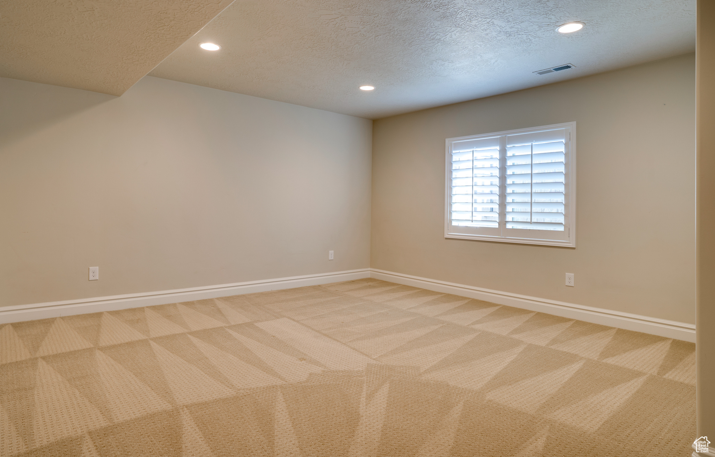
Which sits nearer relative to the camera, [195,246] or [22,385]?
[22,385]

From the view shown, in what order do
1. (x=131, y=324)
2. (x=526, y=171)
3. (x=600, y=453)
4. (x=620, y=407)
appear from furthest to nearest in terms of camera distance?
1. (x=526, y=171)
2. (x=131, y=324)
3. (x=620, y=407)
4. (x=600, y=453)

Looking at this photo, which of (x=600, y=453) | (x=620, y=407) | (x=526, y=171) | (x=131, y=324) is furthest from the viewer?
(x=526, y=171)

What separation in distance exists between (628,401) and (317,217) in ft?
12.7

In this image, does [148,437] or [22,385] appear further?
[22,385]

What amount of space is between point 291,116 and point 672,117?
384 centimetres

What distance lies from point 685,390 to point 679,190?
168 centimetres

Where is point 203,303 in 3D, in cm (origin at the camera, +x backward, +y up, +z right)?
(-416, -79, -162)

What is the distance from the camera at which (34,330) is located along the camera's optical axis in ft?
10.4

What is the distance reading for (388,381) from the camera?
2.35 m

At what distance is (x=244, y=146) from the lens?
457 cm

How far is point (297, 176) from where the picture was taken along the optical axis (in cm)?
503

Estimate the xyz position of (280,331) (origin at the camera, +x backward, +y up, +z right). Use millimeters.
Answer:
(-3277, -858, -640)

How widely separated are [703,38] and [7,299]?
4836 millimetres

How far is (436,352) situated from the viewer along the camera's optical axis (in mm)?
2859

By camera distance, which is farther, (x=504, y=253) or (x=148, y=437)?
(x=504, y=253)

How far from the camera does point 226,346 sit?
290cm

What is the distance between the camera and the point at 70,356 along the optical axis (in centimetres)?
266

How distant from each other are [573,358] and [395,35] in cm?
263

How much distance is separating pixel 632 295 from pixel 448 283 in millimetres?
1913

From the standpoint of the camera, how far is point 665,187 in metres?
3.26

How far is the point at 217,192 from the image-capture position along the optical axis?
439cm

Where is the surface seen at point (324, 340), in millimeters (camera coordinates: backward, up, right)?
(-3078, -871, -260)
